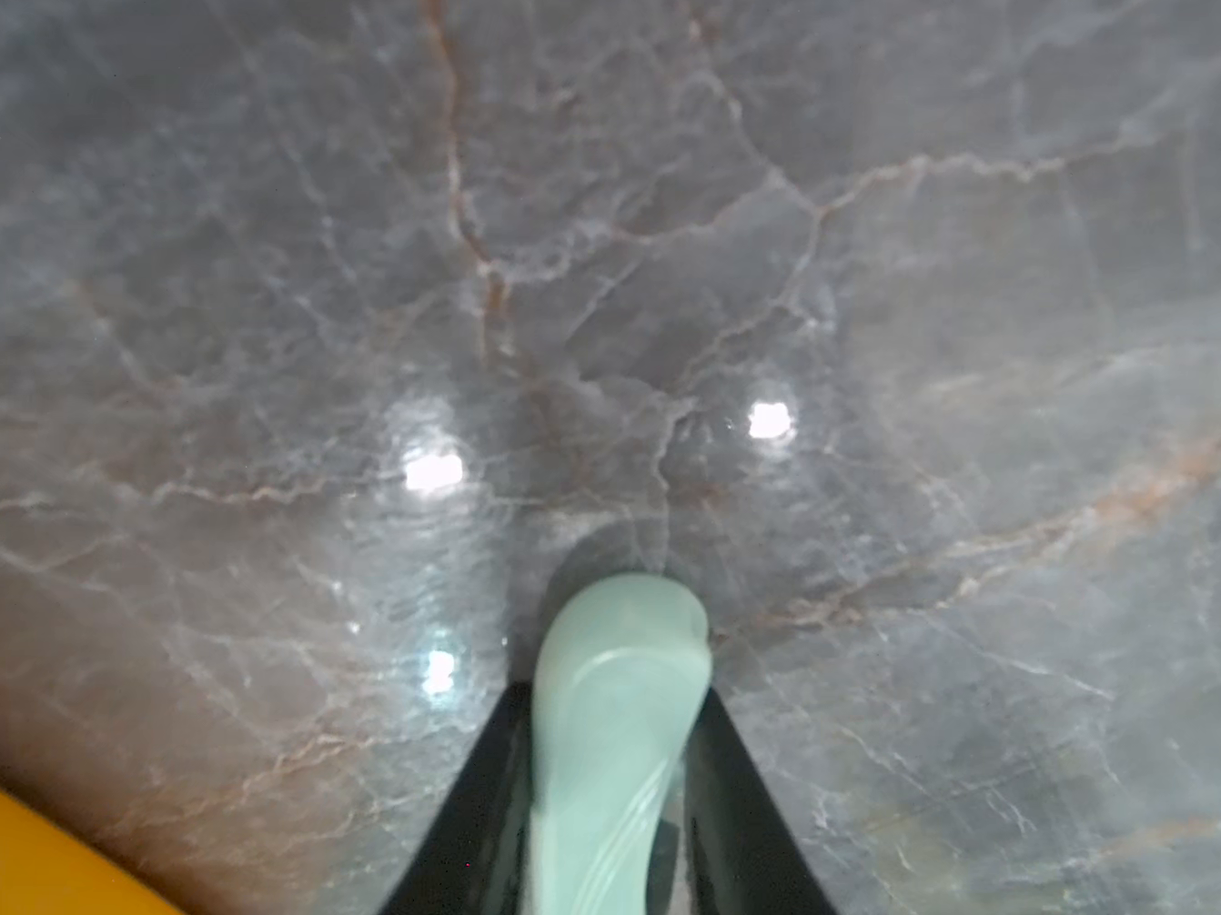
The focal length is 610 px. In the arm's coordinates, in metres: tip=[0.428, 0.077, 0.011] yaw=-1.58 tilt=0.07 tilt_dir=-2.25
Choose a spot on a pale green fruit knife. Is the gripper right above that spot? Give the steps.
Pale green fruit knife: at (618, 749)
Spot straight below the gripper: (604, 722)
Offset right in the image: about 0.002 m
Offset up in the image: about 0.006 m (measured parallel to the ground, though from here the point appears below the landing spot)
Image right, in the arm's axes = (cos(yaw), sin(yaw)) = (cos(-1.58), sin(-1.58)) = (-0.009, -1.000)
Image up, in the arm's axes = (-sin(yaw), cos(yaw)) = (1.000, -0.009)
Move = offset right * image right + offset up * image up = 0.002 * (-0.009, -1.000) + 0.006 * (1.000, -0.009) = (0.006, -0.002) m
Goal = tip + move = (0.428, 0.077) + (0.006, -0.002) = (0.434, 0.075) m
Distance to move = sqrt(0.006^2 + (-0.002)^2) = 0.006 m
Lined up (within 0.02 m)? 0.006 < 0.02, so yes
